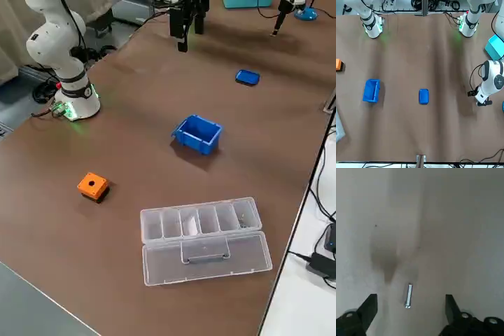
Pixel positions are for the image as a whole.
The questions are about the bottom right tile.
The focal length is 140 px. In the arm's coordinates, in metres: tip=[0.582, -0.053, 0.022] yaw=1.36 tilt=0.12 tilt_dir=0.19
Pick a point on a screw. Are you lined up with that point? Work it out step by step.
Screw: pixel (407, 295)
Going straight down, the gripper lands at: (412, 287)
Error right in the picture ≈ -0.006 m
Error up in the picture ≈ -0.013 m
Picture right, in the arm's axes = (cos(yaw), sin(yaw)) = (cos(1.36), sin(1.36)) = (0.209, 0.978)
Picture up, in the arm's axes = (-sin(yaw), cos(yaw)) = (-0.978, 0.209)
Move = error right × picture right + error up × picture up = -0.006 × (0.209, 0.978) + (-0.013) × (-0.978, 0.209) = (0.011, -0.009) m
Target = tip + move = (0.582, -0.053) + (0.011, -0.009) = (0.593, -0.062) m
Length of the move = √(0.011² + (-0.009)²) = 0.014 m
Lined up (within 0.02 m)? 0.014 < 0.02, so yes
